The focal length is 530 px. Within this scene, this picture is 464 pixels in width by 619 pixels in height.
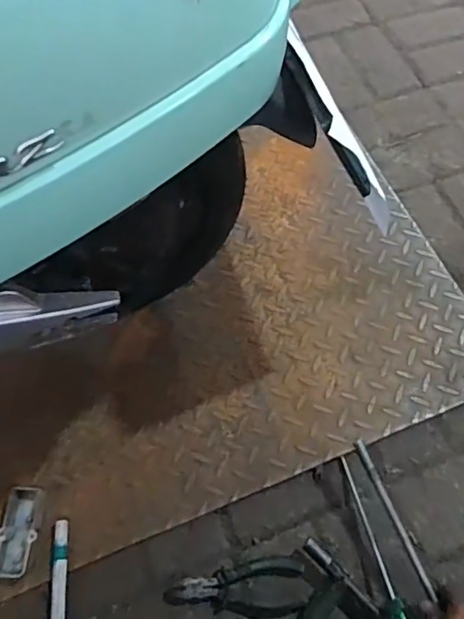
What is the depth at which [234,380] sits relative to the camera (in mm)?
766

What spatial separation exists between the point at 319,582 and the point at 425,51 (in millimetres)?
1029

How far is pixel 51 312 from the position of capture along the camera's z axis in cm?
53.9

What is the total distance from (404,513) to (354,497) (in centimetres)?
6.7

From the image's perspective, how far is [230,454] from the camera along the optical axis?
2.350ft

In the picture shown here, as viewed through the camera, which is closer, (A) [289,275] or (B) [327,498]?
(B) [327,498]

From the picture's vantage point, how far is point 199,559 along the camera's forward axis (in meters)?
0.66

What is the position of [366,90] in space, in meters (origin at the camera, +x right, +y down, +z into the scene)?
(0.270, -0.441, 1.042)

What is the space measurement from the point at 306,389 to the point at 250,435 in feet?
0.34

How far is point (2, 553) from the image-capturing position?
0.66 meters

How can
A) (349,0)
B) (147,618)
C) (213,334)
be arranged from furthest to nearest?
(349,0) > (213,334) > (147,618)

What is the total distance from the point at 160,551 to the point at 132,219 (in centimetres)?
40.3

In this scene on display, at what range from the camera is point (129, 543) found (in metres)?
0.67

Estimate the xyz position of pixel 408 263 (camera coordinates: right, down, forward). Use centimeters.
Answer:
(28.5, -7.4, 84.5)

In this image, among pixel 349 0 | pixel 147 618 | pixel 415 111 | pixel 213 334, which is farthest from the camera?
pixel 349 0

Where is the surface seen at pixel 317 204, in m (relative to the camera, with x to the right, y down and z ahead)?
(0.149, -0.182, 0.911)

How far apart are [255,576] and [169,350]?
31.7 cm

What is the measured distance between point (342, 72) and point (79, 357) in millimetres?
759

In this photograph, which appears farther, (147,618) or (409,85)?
(409,85)

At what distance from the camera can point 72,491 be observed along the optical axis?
699 mm

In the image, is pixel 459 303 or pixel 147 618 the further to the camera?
pixel 459 303

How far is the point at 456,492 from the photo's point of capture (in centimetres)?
69.9

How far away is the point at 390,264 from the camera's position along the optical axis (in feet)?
2.77
